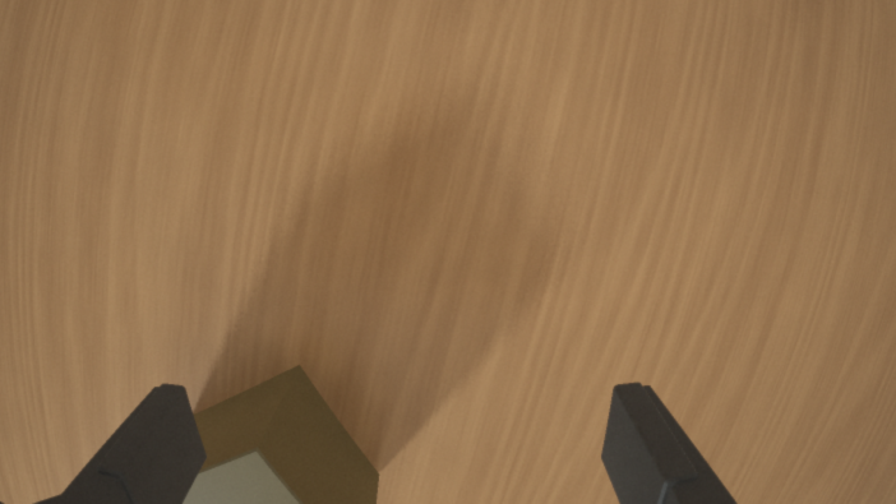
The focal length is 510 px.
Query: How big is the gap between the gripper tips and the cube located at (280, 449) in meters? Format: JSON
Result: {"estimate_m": 0.04}
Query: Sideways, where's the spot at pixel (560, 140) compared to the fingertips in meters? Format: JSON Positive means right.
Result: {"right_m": 0.05}
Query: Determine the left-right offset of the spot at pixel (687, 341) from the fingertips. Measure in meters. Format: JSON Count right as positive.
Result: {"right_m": 0.10}
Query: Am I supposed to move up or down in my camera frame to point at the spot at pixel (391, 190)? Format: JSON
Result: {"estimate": "up"}
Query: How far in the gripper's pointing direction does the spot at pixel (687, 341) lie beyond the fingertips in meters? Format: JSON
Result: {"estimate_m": 0.07}
